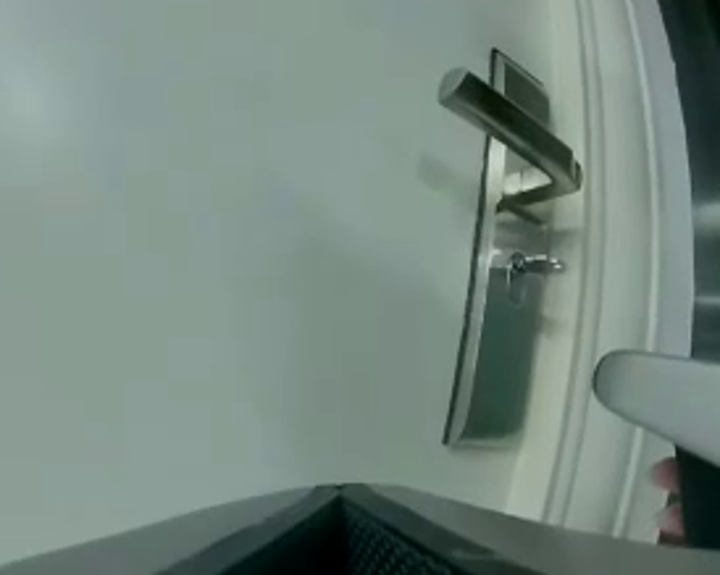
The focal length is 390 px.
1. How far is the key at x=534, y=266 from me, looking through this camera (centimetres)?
The camera is 29.8 centimetres from the key at x=534, y=266.
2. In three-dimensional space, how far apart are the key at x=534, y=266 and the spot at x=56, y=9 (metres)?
My estimate is 0.363 metres.
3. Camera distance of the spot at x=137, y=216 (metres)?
That's 0.183 metres.
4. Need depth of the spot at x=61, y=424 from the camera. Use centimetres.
About 15.7 centimetres from the camera.
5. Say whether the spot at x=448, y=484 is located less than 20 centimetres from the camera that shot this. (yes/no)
No
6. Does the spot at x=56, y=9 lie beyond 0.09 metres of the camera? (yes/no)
Yes
